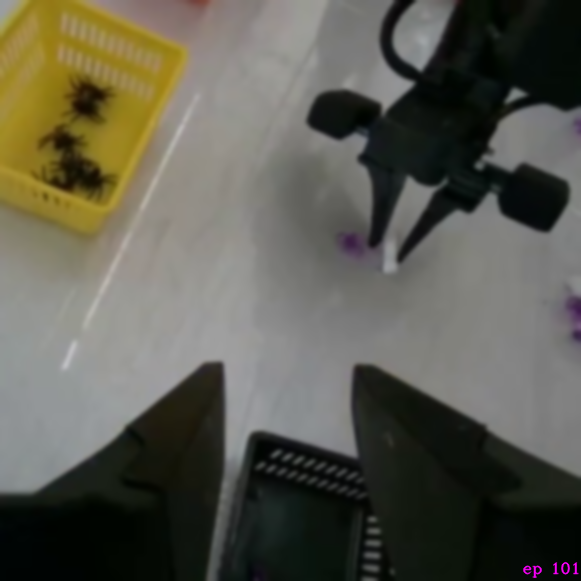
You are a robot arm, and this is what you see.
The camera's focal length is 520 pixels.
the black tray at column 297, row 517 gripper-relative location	Right by 23 millimeters; down by 182 millimeters; forward by 158 millimeters.
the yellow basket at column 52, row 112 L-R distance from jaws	Left by 150 millimeters.
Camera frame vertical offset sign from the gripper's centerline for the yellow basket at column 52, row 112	Up.
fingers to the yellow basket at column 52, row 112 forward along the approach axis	303 millimeters.
